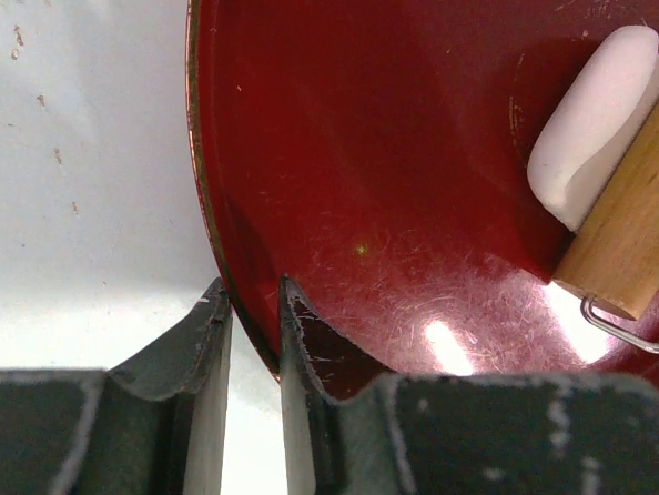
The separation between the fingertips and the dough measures 12.7 cm.
